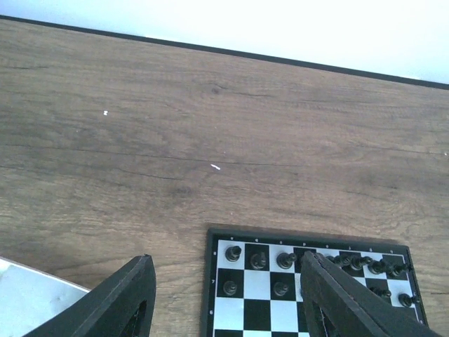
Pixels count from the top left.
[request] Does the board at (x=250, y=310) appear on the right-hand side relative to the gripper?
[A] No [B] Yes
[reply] B
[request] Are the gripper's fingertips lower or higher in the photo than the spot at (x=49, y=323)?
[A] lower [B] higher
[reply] B
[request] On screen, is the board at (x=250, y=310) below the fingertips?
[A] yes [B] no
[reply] A
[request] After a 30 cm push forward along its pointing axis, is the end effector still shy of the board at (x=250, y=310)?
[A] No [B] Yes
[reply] A
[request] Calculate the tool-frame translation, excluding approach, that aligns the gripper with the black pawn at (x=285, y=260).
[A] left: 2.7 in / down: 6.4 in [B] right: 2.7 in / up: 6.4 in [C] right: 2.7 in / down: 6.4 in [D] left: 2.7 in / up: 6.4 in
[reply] C
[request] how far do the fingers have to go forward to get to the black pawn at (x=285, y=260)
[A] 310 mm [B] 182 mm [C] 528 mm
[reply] B
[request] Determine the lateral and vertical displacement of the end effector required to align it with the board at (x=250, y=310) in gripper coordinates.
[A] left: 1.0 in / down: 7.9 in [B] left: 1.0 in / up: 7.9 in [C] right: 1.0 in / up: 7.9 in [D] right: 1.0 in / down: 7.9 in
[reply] D
